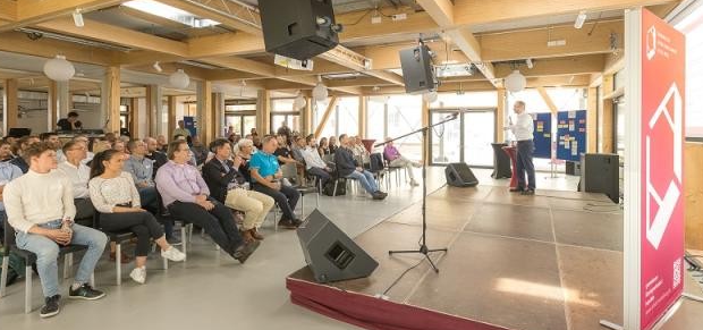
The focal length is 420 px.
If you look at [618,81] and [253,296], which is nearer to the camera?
[253,296]

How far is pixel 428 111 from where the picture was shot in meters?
13.1

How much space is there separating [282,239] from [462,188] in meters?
3.71

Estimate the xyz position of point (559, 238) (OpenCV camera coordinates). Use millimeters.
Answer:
(1857, 658, 3766)

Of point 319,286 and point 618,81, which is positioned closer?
point 319,286

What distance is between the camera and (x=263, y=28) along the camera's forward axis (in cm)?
300

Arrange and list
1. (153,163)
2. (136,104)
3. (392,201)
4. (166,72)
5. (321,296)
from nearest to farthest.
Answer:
(321,296) → (153,163) → (392,201) → (166,72) → (136,104)

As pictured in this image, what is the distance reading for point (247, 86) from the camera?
11.3 m

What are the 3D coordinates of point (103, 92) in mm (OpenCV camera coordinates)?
(-4475, -1310, 7539)

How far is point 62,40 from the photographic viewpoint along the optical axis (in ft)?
21.8

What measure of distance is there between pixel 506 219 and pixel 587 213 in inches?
39.6

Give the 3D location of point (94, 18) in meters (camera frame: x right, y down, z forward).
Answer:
(-3.36, -1.91, 5.46)

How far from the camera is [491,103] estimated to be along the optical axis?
12883 mm

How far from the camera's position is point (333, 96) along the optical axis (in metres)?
14.1

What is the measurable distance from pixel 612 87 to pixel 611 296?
284 inches

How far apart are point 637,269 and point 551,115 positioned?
946cm

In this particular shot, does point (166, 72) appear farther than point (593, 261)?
Yes

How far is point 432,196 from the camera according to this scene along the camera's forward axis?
6113 mm

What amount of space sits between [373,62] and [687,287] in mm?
6102

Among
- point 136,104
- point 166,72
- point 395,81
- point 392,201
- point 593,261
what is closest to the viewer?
point 593,261

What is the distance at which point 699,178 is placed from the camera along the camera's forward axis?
12.1ft

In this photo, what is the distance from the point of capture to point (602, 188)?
20.2 ft

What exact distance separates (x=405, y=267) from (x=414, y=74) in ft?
10.6
